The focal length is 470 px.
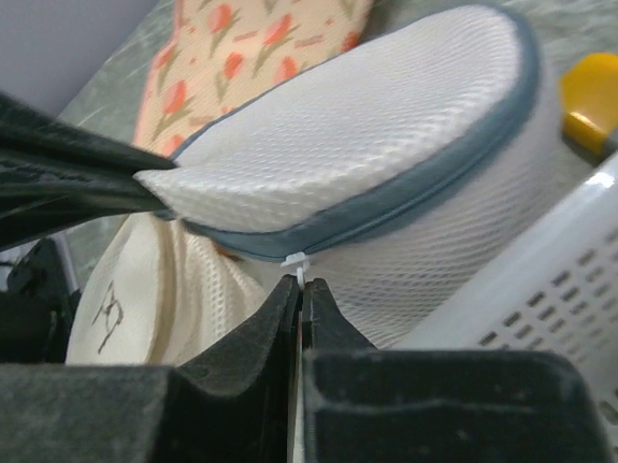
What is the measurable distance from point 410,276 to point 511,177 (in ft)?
0.15

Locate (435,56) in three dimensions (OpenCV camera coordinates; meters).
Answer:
(0.043, -0.059, 0.154)

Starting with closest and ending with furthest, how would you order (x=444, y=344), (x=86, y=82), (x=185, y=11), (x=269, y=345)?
1. (x=269, y=345)
2. (x=444, y=344)
3. (x=185, y=11)
4. (x=86, y=82)

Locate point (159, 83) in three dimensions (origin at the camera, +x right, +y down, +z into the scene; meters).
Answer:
(-0.126, -0.125, 0.396)

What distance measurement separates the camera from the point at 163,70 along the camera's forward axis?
15.57 inches

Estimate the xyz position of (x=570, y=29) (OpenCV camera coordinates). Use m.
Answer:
(0.155, -0.120, 0.269)

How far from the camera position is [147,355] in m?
0.29

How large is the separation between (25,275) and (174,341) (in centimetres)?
25.2

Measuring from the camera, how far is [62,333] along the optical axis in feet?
1.33

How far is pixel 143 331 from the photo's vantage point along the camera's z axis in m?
0.30

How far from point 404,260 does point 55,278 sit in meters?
0.40

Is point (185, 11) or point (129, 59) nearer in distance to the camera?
point (185, 11)

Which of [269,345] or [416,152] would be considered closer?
[269,345]

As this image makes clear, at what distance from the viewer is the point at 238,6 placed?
0.39 metres

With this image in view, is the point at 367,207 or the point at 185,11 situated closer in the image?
the point at 367,207

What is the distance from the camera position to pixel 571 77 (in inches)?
9.47

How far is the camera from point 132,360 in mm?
300

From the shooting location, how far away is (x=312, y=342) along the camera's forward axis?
0.296 feet

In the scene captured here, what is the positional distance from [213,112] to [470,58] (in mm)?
268

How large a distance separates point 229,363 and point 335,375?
0.05m

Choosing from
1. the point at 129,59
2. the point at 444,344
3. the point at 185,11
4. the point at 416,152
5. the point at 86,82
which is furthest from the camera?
the point at 86,82

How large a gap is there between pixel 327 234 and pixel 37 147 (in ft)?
0.29

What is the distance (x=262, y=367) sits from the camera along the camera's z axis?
75mm
